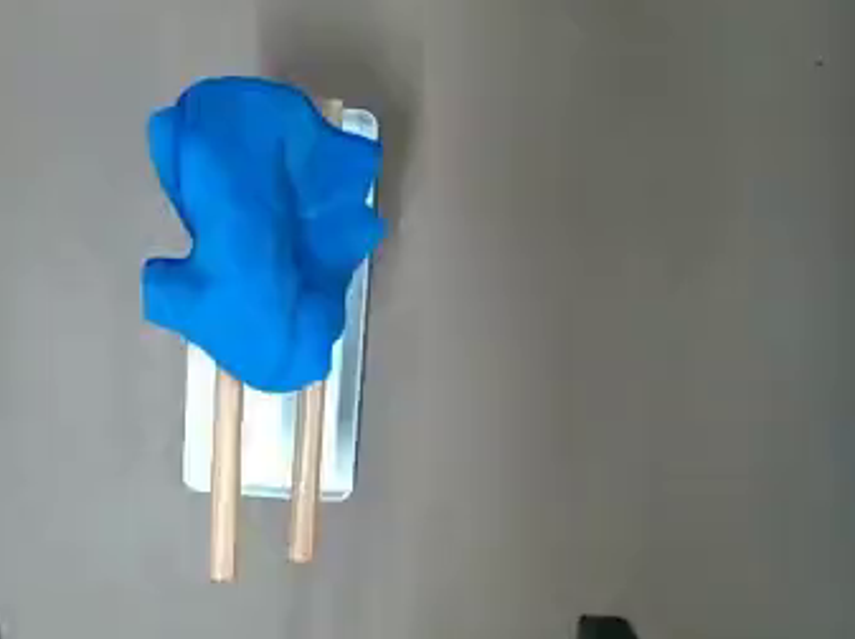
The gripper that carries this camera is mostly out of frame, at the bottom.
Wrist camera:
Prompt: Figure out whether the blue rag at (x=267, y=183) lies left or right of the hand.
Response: Left, no doubt.

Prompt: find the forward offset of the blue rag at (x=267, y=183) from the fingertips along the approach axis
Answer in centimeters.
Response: It's 28.1 centimeters.

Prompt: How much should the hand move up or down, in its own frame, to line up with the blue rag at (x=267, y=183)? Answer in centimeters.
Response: Go 7.2 centimeters up.

